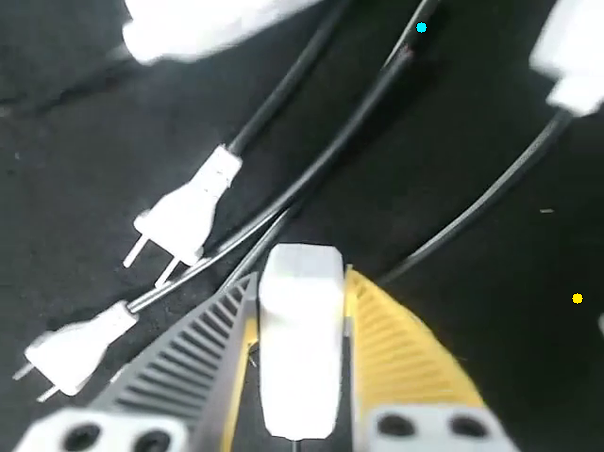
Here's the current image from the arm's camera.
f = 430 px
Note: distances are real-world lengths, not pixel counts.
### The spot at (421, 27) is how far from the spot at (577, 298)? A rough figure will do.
4 in

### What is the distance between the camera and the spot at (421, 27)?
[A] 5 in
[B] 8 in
A

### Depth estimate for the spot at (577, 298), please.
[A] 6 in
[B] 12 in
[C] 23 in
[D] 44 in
A

